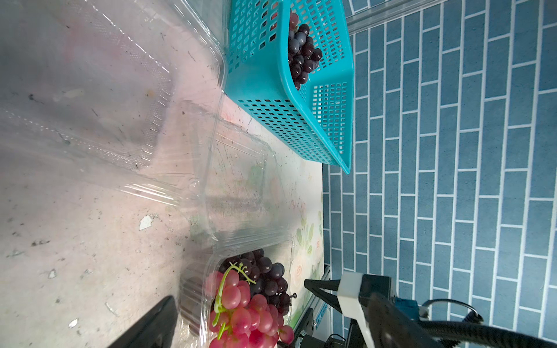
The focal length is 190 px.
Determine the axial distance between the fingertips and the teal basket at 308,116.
15.7 cm
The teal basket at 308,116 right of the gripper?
yes
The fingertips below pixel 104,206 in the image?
yes
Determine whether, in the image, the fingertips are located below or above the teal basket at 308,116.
below
